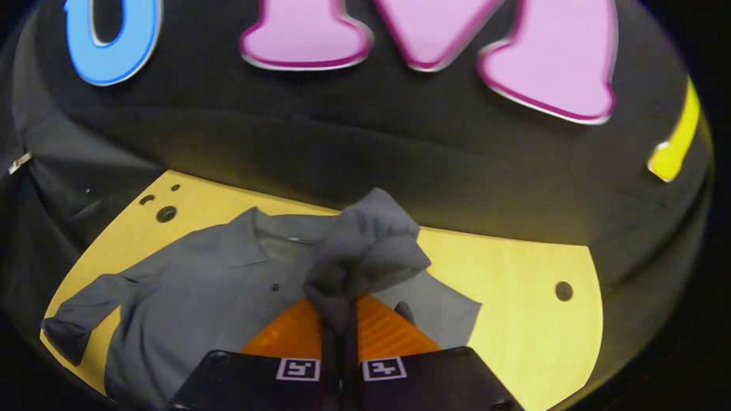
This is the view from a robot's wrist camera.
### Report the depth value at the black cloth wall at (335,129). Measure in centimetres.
Around 27.6cm.

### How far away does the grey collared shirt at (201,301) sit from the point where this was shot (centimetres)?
Approximately 31.7cm.

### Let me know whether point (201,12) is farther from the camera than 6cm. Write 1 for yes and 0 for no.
1

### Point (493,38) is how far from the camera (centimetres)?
Depth: 14.2cm.

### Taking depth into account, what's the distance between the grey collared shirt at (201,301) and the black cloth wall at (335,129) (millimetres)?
Around 364mm, point to point.

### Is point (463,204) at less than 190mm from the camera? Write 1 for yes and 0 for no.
0

